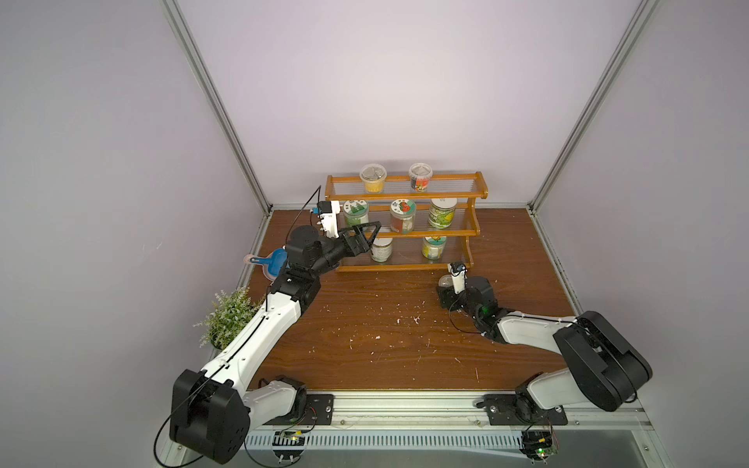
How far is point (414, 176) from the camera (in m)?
0.832
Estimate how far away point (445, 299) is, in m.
0.846
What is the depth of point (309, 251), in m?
0.569
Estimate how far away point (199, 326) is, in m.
0.718
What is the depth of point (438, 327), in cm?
89.6
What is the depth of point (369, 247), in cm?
65.4
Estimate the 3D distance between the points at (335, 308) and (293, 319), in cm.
40.3
